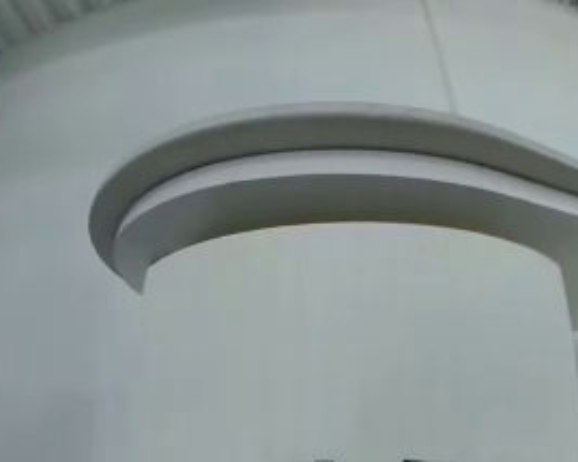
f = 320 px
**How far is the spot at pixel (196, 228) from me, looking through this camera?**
The z-distance from the camera to the spot at pixel (196, 228) is 8.8 inches.

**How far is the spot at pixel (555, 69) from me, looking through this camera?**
The z-distance from the camera to the spot at pixel (555, 69) is 39.3 inches.

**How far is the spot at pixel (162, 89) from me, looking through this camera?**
The z-distance from the camera to the spot at pixel (162, 89) is 48.0 inches.

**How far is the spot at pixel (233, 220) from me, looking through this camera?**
The z-distance from the camera to the spot at pixel (233, 220) is 8.3 inches.

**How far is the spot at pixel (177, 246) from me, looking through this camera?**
The z-distance from the camera to the spot at pixel (177, 246) is 9.9 inches.

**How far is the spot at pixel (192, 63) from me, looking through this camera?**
The z-distance from the camera to the spot at pixel (192, 63) is 49.8 inches.

